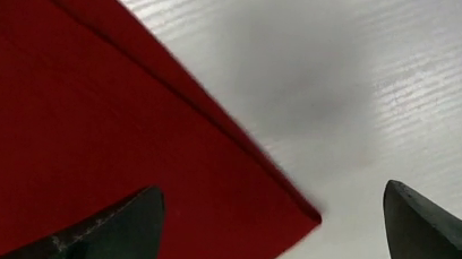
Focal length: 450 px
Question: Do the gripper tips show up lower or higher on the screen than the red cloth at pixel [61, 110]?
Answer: Lower.

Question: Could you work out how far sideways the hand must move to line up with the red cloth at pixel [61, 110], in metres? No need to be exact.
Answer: 0.09 metres left.

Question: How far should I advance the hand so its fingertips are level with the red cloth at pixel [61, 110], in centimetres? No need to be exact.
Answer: 4 centimetres.

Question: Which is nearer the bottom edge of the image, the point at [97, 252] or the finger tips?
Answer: The point at [97, 252].

